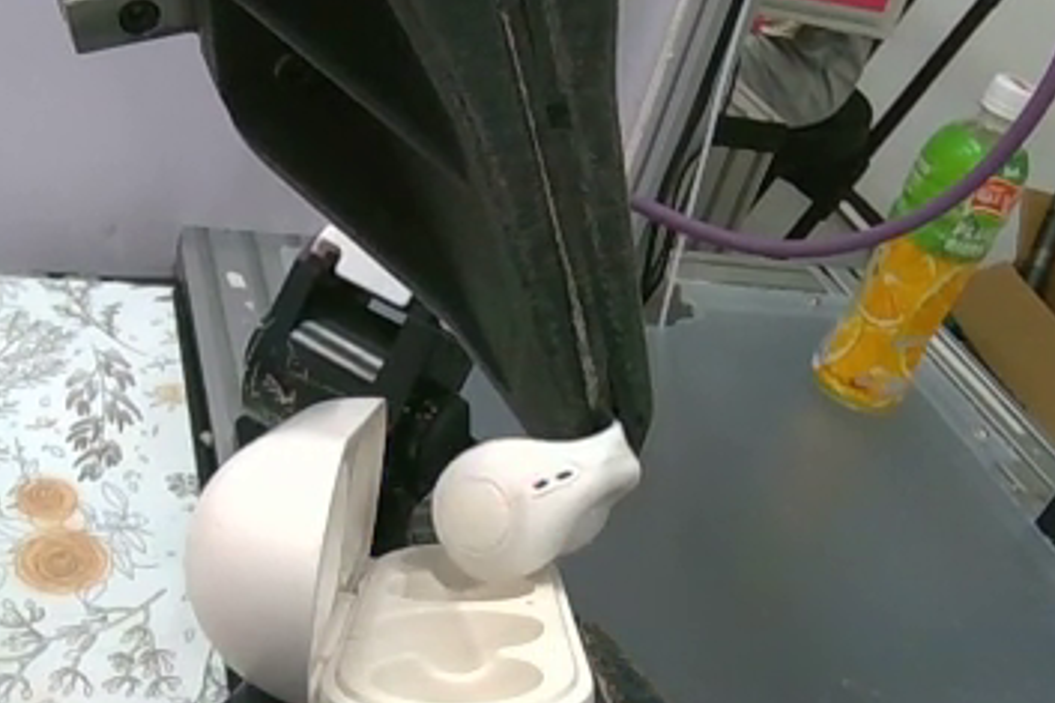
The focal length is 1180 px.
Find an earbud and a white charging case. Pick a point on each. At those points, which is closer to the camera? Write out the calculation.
Earbud: at (518, 501), depth ~ 12.7 cm
White charging case: at (446, 686), depth ~ 9.9 cm
Compare the depths: 9.9 < 12.7
Answer: white charging case
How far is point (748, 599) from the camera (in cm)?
61.2
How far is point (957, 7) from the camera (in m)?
1.83
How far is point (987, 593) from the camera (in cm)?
67.1
